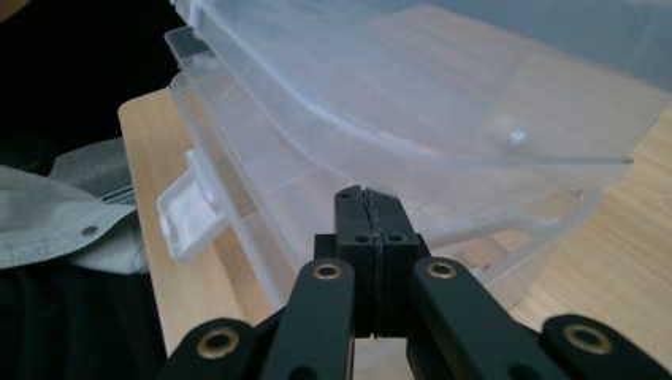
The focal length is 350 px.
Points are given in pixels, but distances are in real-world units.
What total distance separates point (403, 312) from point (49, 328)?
310 mm

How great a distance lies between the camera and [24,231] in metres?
0.356

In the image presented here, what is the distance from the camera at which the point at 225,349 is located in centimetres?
5.3

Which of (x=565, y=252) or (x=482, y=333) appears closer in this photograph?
(x=482, y=333)

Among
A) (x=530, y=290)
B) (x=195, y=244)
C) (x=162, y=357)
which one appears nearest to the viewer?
(x=195, y=244)

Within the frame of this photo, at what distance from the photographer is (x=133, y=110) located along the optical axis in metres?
0.510

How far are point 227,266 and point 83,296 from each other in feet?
0.461

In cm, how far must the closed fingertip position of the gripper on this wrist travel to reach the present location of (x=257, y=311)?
18.7

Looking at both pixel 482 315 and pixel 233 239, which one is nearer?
pixel 482 315

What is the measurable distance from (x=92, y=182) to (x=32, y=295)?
1.370 metres

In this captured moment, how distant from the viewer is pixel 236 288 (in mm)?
279

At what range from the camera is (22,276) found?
301 millimetres

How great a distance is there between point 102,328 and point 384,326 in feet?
1.034

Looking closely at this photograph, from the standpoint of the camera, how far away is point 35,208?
1.187ft

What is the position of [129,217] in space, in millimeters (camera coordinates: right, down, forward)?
(-241, 33, 401)

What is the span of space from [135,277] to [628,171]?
49.7cm

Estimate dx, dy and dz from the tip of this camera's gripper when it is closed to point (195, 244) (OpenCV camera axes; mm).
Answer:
(-99, 29, 109)

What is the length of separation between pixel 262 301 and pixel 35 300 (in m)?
0.186

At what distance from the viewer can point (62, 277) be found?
32.1cm

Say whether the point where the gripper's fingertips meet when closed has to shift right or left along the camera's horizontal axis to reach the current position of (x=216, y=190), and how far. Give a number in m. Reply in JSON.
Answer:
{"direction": "left", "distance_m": 0.083}

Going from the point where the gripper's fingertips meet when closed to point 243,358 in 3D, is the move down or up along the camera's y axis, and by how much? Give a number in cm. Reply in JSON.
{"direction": "down", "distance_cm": 1.8}

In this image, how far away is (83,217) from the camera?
376 millimetres

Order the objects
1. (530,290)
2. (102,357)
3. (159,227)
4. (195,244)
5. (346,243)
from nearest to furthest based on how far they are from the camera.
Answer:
(346,243) < (195,244) < (530,290) < (102,357) < (159,227)

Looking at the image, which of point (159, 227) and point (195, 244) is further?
point (159, 227)

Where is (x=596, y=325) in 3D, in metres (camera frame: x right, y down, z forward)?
(0.042, 0.022, 0.055)

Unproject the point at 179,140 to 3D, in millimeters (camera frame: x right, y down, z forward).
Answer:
(-200, -64, 443)

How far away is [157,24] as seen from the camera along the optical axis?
44.90 inches
